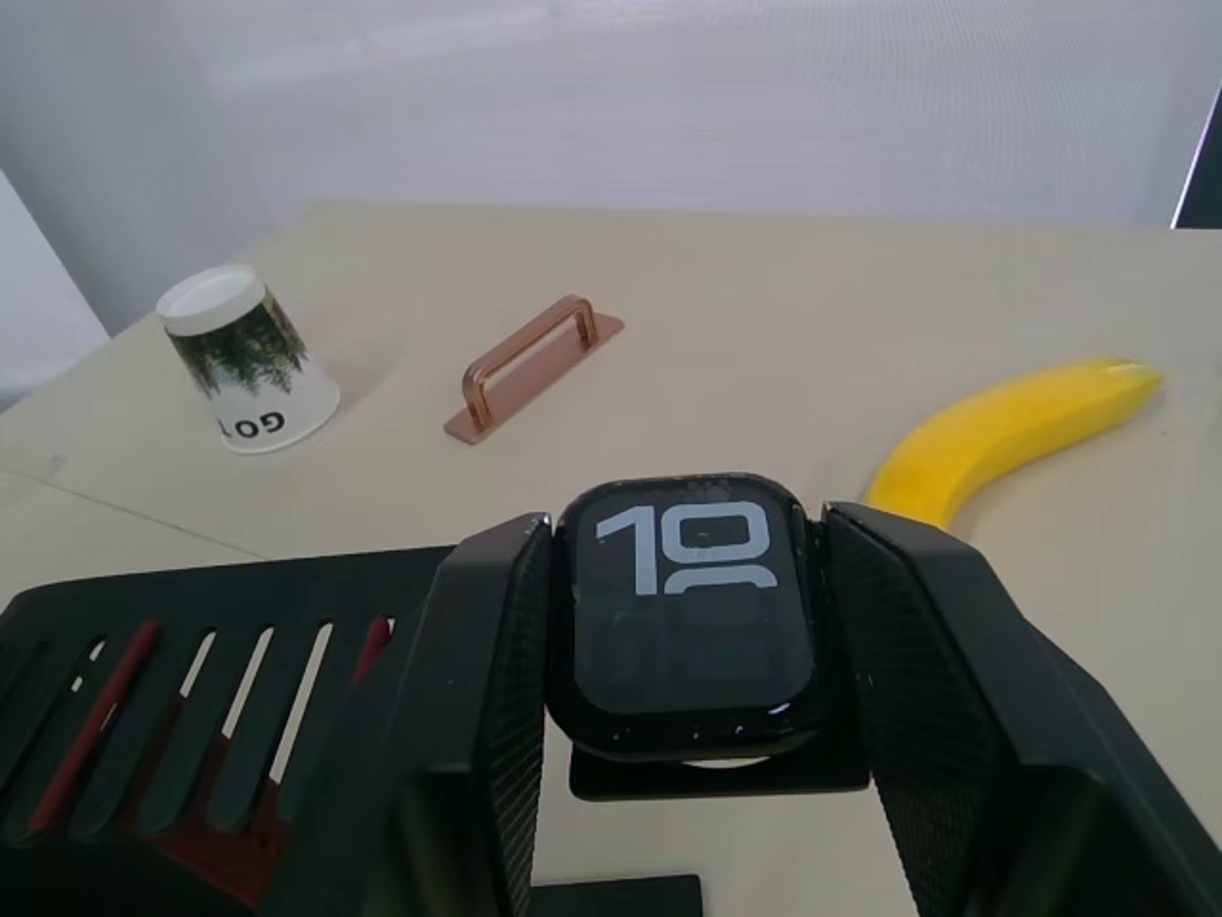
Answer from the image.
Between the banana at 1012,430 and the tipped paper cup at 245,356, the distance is 39.6 centimeters.
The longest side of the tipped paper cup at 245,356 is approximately 11.4 centimeters.
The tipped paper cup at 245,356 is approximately 6.3 centimeters in width.
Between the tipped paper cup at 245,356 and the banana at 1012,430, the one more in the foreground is the banana.
